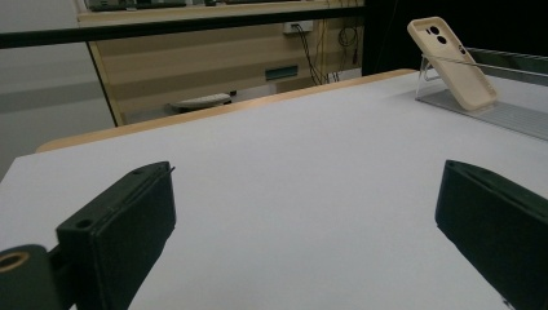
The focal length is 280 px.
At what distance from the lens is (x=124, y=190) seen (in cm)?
7.2

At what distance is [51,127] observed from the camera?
119.6 cm

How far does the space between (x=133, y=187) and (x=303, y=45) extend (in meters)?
1.669

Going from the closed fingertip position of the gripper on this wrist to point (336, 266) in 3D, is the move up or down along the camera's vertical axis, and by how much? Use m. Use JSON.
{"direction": "down", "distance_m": 0.068}

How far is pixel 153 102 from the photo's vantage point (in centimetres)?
138.5

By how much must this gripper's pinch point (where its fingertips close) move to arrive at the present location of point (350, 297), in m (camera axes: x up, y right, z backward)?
(-0.079, 0.037, -0.057)

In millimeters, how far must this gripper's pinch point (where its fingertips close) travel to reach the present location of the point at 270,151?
221

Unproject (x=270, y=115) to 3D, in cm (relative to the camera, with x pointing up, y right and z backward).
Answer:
(6.1, -0.6, -43.4)

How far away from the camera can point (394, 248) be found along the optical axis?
0.658ft

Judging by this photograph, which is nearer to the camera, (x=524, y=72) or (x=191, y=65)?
(x=524, y=72)

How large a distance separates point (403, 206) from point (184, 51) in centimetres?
133.5

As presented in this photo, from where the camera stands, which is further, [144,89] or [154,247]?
[144,89]

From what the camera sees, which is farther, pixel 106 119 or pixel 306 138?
pixel 106 119

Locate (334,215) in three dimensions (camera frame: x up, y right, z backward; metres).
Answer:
(-0.050, 0.050, -0.234)

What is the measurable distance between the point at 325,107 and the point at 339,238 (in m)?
0.281

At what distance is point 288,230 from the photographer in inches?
8.71

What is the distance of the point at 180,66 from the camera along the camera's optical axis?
135.9cm

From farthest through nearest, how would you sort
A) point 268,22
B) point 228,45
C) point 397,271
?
point 228,45 → point 268,22 → point 397,271

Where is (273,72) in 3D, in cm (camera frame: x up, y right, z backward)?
(47.0, -0.7, -160.0)

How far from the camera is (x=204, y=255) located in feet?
0.668

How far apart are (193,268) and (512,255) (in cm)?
17.8

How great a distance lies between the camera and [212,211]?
24.6cm

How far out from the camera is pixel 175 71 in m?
1.360

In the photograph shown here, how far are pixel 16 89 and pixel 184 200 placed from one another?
4.199ft

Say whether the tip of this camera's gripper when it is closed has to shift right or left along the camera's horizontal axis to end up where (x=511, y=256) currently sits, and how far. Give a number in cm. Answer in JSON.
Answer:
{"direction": "right", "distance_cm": 5.0}

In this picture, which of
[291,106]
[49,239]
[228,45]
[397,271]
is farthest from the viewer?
[228,45]

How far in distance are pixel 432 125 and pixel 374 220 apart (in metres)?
0.221
